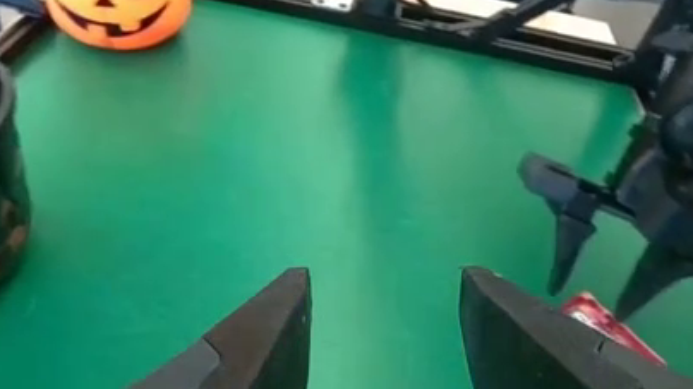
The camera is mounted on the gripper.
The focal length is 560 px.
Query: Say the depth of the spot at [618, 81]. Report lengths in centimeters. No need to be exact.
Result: 73 centimeters or so.
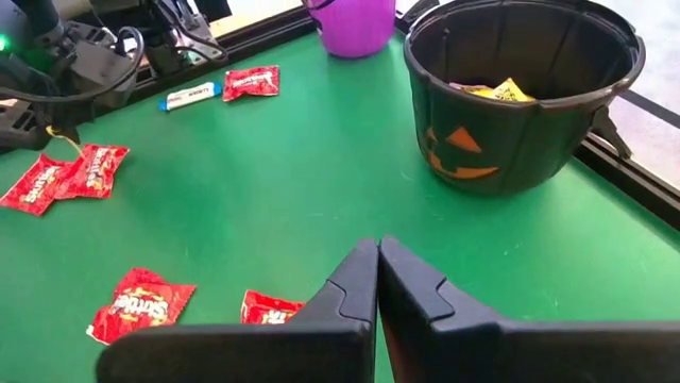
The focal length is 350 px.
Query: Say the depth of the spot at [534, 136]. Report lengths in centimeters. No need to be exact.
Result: 26 centimeters or so.
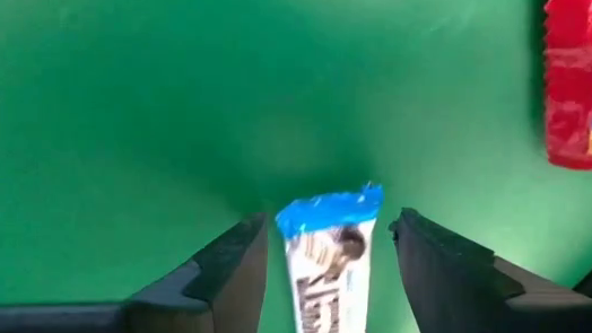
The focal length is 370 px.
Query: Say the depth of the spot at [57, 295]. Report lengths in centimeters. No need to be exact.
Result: 11 centimeters or so.
